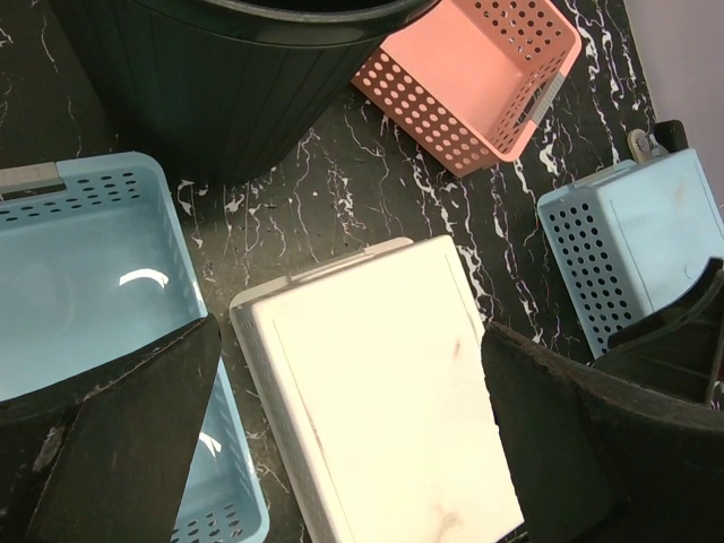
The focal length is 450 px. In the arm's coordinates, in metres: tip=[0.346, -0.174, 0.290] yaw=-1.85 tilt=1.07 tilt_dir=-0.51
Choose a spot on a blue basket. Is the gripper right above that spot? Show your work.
Blue basket: at (98, 282)
Spot straight below the gripper: (236, 338)
Offset right in the picture ≈ -0.114 m
Offset up in the picture ≈ 0.045 m
Picture right, in the arm's axes = (cos(yaw), sin(yaw)) = (cos(-1.85), sin(-1.85)) = (-0.276, -0.961)
Picture up, in the arm's axes = (-sin(yaw), cos(yaw)) = (0.961, -0.276)
Move = offset right × picture right + offset up × picture up = -0.114 × (-0.276, -0.961) + 0.045 × (0.961, -0.276) = (0.075, 0.097) m
Goal = tip + move = (0.346, -0.174) + (0.075, 0.097) = (0.421, -0.077) m
Distance to move = √(0.075² + 0.097²) = 0.123 m
Lined up (within 0.02 m)? 0.123 ≥ 0.02, so no
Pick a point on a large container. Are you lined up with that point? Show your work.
Large container: at (215, 84)
Spot straight below the gripper: (236, 338)
Offset right in the picture ≈ -0.043 m
Offset up in the picture ≈ 0.123 m
Picture right, in the arm's axes = (cos(yaw), sin(yaw)) = (cos(-1.85), sin(-1.85)) = (-0.276, -0.961)
Picture up, in the arm's axes = (-sin(yaw), cos(yaw)) = (0.961, -0.276)
Move = offset right × picture right + offset up × picture up = -0.043 × (-0.276, -0.961) + 0.123 × (0.961, -0.276) = (0.130, 0.007) m
Goal = tip + move = (0.346, -0.174) + (0.130, 0.007) = (0.476, -0.167) m
Distance to move = √(0.130² + 0.007²) = 0.130 m
Lined up (within 0.02 m)? 0.130 ≥ 0.02, so no
